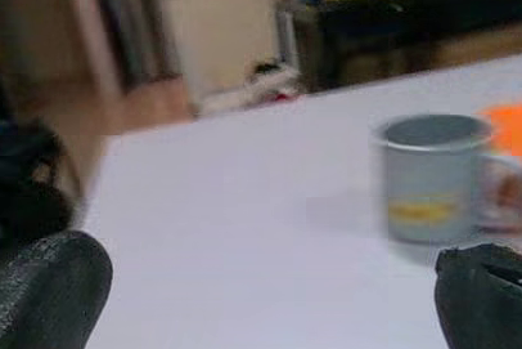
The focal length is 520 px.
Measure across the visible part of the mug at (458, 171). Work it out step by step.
Actual size ≈ 9.4 cm
Edge pixels: (453, 115), (466, 238)
Apparent size = √((466 - 453)² + (238 - 115)²) = 124 px
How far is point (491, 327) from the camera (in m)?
0.081
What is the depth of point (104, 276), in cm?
10.0
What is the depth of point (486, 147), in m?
0.344
